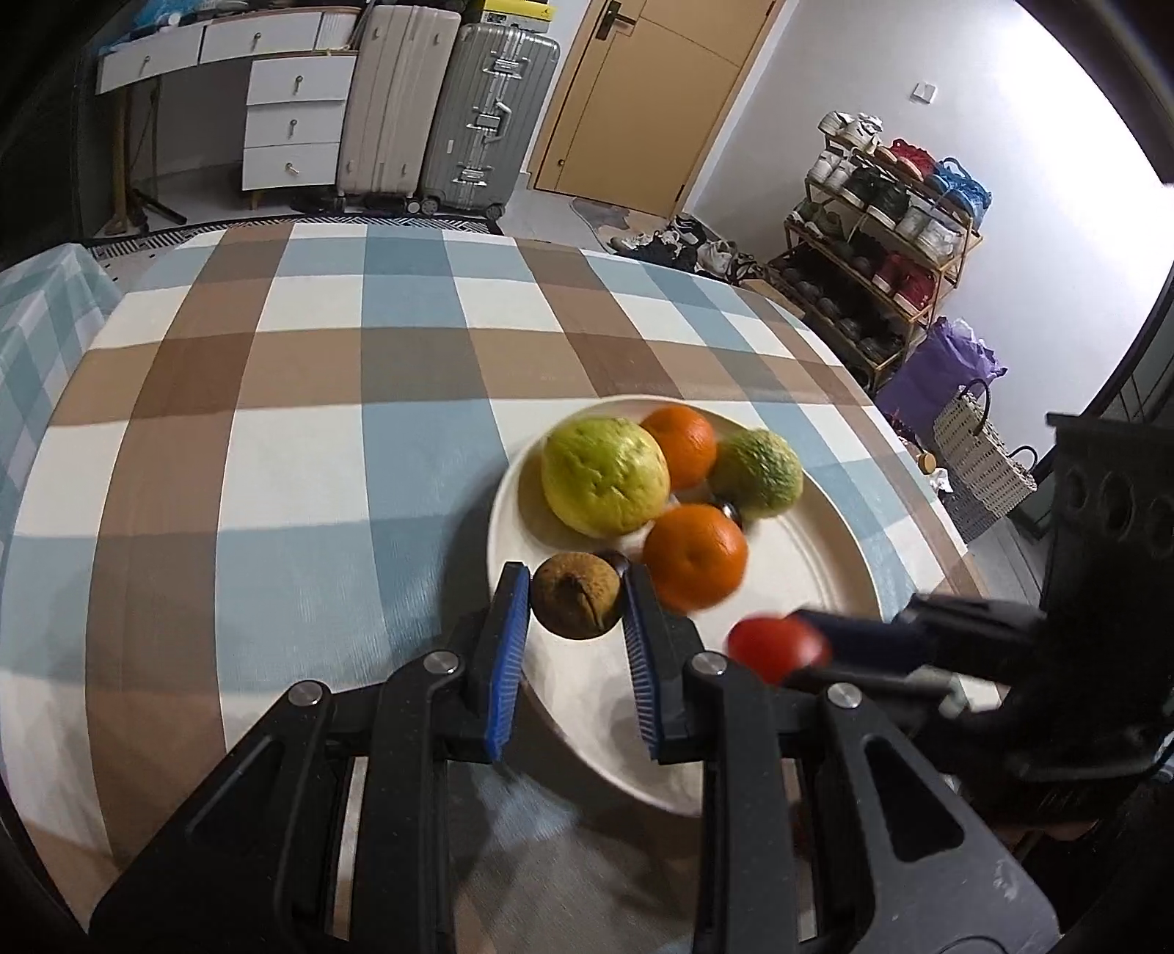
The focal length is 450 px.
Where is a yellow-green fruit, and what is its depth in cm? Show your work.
Location: (606, 476)
Endpoints: (578, 412), (627, 535)
Apparent span = sqrt((627 - 578)**2 + (535 - 412)**2) = 132 px
Actual span ~ 5.0 cm
Distance = focal length * actual span / apparent span = 450 * 5.0 / 132 = 17.0 cm
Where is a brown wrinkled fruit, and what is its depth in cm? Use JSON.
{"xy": [576, 594], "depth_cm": 11.6}
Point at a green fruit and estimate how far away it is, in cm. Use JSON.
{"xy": [756, 474], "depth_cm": 19.8}
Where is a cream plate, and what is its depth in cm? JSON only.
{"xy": [822, 588], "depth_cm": 21.1}
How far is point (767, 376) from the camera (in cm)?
35.9
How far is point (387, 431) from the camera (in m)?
0.194
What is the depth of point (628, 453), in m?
0.162
